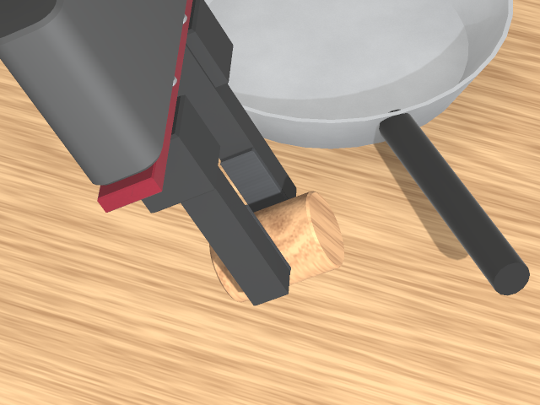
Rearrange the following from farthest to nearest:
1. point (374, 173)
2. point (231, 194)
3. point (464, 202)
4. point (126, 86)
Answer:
point (374, 173) → point (464, 202) → point (231, 194) → point (126, 86)

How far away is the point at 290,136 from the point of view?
4.043 ft

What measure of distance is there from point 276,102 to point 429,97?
0.099m

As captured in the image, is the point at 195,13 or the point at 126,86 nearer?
the point at 126,86

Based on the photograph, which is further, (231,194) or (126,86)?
(231,194)

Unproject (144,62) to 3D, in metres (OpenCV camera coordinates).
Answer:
(-0.037, -0.042, 0.585)

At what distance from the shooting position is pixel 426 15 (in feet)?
4.364

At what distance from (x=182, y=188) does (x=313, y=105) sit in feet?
2.197

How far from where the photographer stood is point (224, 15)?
4.380 ft

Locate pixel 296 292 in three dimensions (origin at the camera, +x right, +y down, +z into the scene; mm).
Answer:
(16, 53, 1162)

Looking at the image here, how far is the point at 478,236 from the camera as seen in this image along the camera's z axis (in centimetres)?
109.7

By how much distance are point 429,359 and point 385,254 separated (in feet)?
0.282

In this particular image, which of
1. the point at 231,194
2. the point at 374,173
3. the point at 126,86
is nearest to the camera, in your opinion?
the point at 126,86

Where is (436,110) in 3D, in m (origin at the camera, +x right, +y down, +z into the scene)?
(0.105, -0.058, 1.239)

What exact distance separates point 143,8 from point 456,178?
0.568 metres

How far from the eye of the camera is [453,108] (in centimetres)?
127.1

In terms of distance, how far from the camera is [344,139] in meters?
1.231

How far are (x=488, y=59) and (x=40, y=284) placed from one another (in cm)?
31.5

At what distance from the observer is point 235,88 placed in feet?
4.210

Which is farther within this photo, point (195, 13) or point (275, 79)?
point (275, 79)

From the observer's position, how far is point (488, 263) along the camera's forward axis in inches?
42.58

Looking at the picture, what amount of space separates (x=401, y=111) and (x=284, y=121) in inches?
2.83

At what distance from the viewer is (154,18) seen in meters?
0.604
